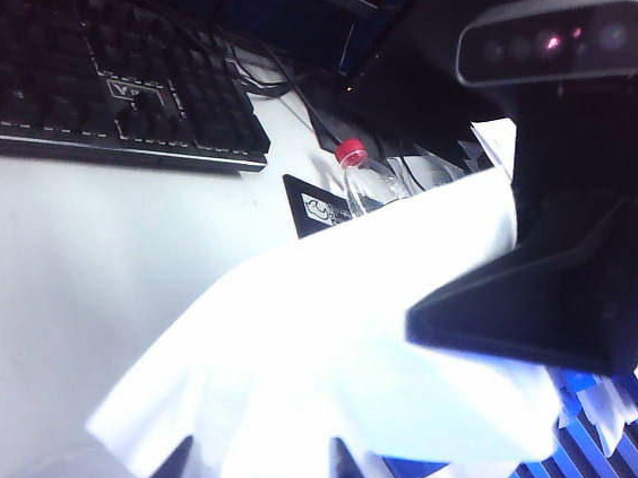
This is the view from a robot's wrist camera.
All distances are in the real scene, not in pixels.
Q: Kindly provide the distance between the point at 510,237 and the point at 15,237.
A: 257 millimeters
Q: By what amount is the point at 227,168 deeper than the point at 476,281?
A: 275 millimeters
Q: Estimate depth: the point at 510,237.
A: 170 millimeters
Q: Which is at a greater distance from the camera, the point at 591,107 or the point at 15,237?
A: The point at 15,237
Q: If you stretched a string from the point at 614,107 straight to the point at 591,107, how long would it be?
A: 8 millimeters
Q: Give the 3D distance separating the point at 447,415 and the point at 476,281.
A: 49 millimeters
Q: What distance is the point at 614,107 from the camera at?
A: 177 millimeters
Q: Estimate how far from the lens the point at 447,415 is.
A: 172 millimeters
